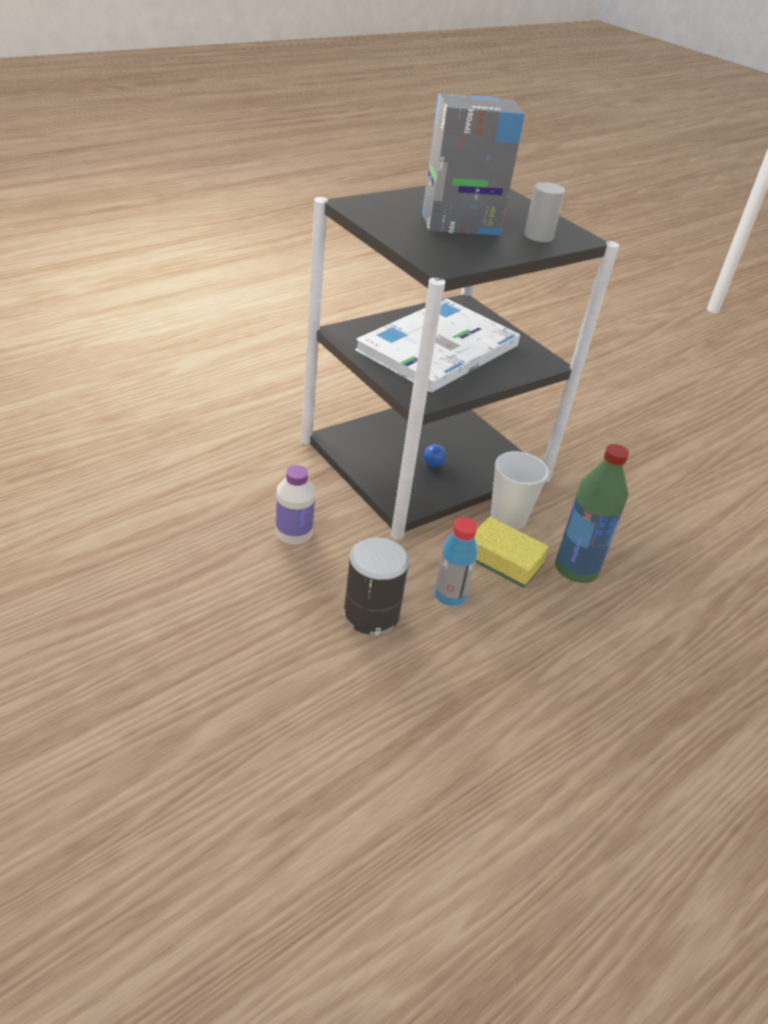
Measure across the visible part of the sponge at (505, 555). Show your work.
True size ≈ 7.0 cm
Edges: (497, 573), (518, 531)
Size in pixels = √((518 - 497)² + (573 - 531)²) = 47 px
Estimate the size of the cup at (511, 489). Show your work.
True size ≈ 10.9 cm
Edges: (497, 520), (528, 454)
Size in pixels = √((528 - 497)² + (520 - 454)²) = 73 px
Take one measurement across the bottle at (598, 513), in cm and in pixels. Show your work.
True size ≈ 6.3 cm
Edges: (573, 505), (619, 520)
Size in pixels = √((619 - 573)² + (520 - 505)²) = 48 px
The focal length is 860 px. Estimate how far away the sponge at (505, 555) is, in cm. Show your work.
Depth = focal length · true size / size in pixels = 860 · 7.0 / 47 = 128.1 cm
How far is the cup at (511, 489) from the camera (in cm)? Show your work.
Depth = focal length · true size / size in pixels = 860 · 10.9 / 73 = 128.4 cm
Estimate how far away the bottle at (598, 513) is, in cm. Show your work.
Depth = focal length · true size / size in pixels = 860 · 6.3 / 48 = 112.9 cm
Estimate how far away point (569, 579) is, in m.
1.227
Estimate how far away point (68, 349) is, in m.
1.550
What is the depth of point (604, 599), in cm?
120.5
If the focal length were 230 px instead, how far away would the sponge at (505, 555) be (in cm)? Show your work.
Depth = focal length · true size / size in pixels = 230 · 7.0 / 47 = 34.3 cm
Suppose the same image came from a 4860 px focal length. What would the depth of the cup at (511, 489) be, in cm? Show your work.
Depth = focal length · true size / size in pixels = 4860 · 10.9 / 73 = 725.7 cm
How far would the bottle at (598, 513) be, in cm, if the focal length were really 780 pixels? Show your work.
Depth = focal length · true size / size in pixels = 780 · 6.3 / 48 = 102.4 cm
